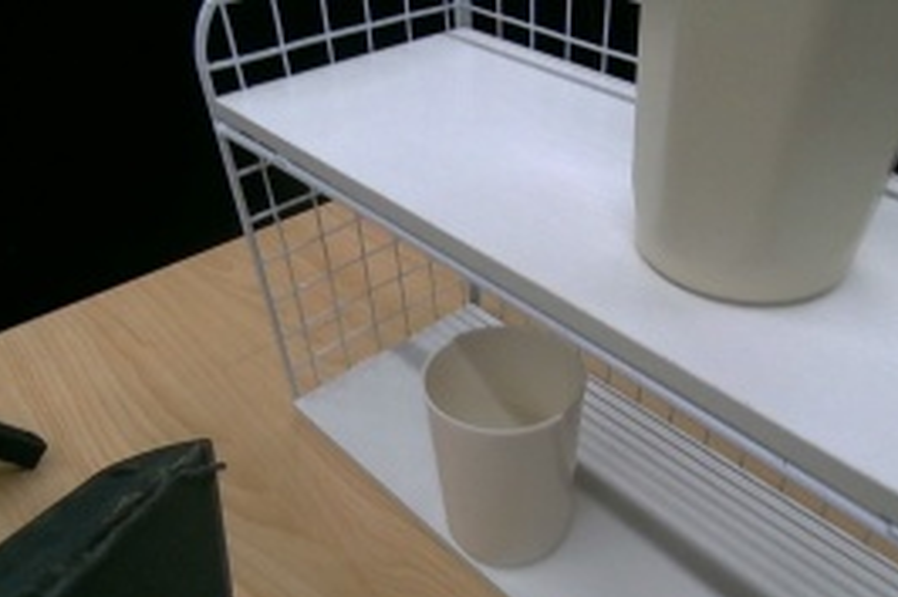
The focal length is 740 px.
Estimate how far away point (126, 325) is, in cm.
54.1
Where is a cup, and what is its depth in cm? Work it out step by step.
Pixel: (501, 376)
Edge pixels: (504, 328), (504, 564)
Apparent size = 564 - 328 = 236 px
Physical size ≈ 11.5 cm
Distance from the camera = focal length × physical size / apparent size = 740 × 11.5 / 236 = 36.1 cm
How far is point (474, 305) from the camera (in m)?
0.539
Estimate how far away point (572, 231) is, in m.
0.248
